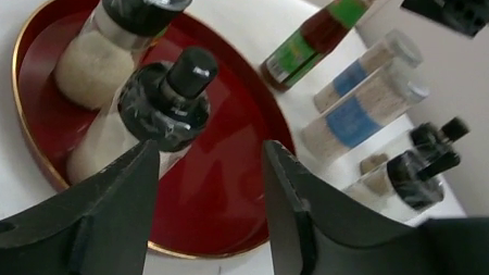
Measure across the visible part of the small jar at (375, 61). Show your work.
Actual size ≈ 13.7 cm
Edges: (324, 87), (414, 43)
Size in the image = √((414 − 324)² + (87 − 43)²) = 100 px
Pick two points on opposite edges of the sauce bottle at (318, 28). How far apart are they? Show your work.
Actual size ≈ 4.7 cm
Edges: (308, 18), (335, 46)
Size in the image = √((335 − 308)² + (46 − 18)²) = 39 px
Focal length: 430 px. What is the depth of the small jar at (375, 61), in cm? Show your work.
Distance = focal length × actual size ÷ size in the image = 430 × 13.7 ÷ 100 = 58.9 cm
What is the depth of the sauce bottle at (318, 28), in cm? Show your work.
Distance = focal length × actual size ÷ size in the image = 430 × 4.7 ÷ 39 = 51.8 cm
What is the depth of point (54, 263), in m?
0.07
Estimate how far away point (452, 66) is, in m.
0.84
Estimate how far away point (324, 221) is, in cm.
7.7
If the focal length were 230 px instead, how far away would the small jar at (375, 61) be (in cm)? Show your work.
Distance = focal length × actual size ÷ size in the image = 230 × 13.7 ÷ 100 = 31.5 cm
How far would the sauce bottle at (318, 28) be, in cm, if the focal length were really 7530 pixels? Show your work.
Distance = focal length × actual size ÷ size in the image = 7530 × 4.7 ÷ 39 = 907.5 cm
